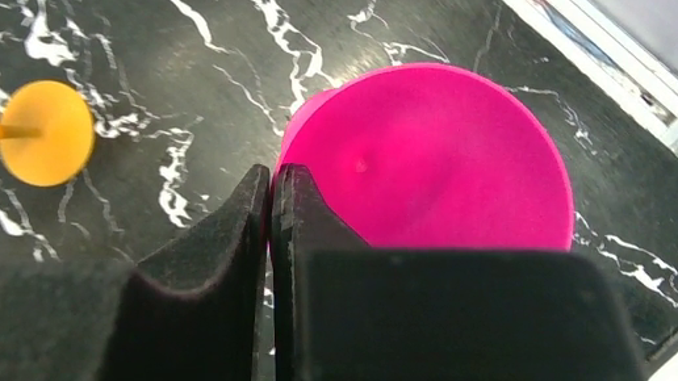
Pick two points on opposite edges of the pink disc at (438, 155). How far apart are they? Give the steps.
True size ≈ 8.4 cm
Endpoints: (280, 154), (560, 157)
Size in the image = sqrt((560 - 280)^2 + (157 - 154)^2) = 280 px
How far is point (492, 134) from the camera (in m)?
0.170
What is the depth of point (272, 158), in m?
0.339
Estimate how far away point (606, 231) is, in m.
0.306
